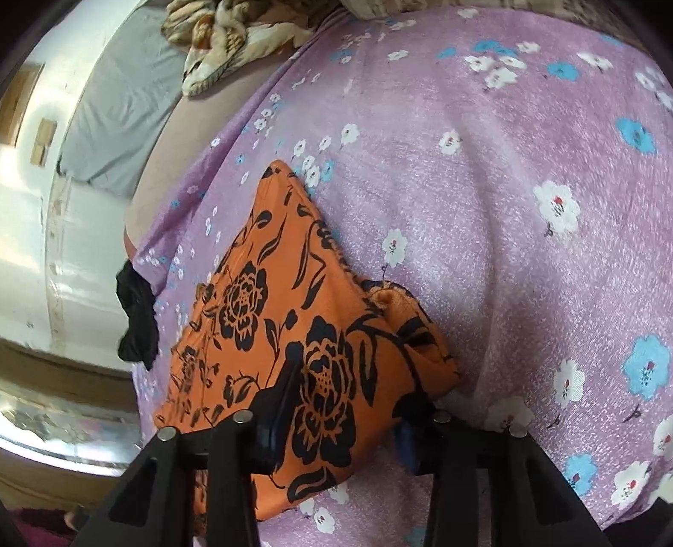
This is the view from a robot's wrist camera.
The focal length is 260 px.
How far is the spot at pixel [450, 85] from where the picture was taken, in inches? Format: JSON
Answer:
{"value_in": 5.4}
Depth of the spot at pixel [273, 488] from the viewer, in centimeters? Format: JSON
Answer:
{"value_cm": 11.4}
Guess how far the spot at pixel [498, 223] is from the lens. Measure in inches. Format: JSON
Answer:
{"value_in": 3.9}
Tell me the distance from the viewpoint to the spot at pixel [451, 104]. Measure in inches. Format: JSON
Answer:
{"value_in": 5.3}
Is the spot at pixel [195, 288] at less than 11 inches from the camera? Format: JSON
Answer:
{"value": false}
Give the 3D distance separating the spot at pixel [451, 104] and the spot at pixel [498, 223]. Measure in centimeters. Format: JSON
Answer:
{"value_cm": 9.5}
